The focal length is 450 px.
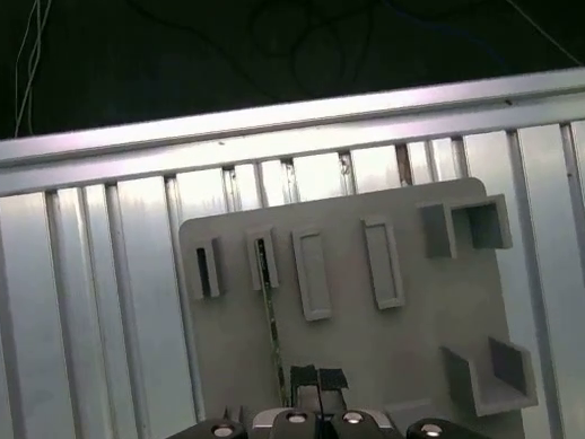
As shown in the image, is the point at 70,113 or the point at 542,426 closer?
the point at 542,426

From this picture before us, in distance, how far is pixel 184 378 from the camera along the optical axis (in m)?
0.30

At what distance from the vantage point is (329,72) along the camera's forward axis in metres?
1.14

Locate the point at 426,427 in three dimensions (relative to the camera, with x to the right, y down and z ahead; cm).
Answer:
(3.3, 5.1, 11.0)

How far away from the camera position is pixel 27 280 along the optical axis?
0.29 meters

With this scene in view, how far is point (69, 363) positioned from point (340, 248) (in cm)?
19.5

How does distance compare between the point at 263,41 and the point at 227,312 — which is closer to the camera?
the point at 227,312

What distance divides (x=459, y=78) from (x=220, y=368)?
1.10 meters

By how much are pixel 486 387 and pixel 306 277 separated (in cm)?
13.3

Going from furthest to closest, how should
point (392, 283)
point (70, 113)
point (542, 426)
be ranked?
1. point (70, 113)
2. point (542, 426)
3. point (392, 283)

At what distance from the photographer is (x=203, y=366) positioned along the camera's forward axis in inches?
11.50

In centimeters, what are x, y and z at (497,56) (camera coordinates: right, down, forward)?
(53.8, -42.7, 116.8)

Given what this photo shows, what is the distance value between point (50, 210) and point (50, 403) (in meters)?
0.13

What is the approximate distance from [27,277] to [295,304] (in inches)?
7.03

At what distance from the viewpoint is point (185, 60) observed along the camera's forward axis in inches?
44.08

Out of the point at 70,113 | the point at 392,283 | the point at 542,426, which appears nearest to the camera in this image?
the point at 392,283

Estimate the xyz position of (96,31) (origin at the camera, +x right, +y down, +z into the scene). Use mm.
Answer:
(-497, -479, 1113)

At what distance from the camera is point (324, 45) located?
1139 millimetres

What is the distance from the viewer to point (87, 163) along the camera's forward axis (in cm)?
29.8

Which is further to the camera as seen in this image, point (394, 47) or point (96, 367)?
point (394, 47)

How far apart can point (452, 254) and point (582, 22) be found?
4.170 feet

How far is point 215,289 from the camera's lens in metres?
0.27

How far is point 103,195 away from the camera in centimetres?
29.8
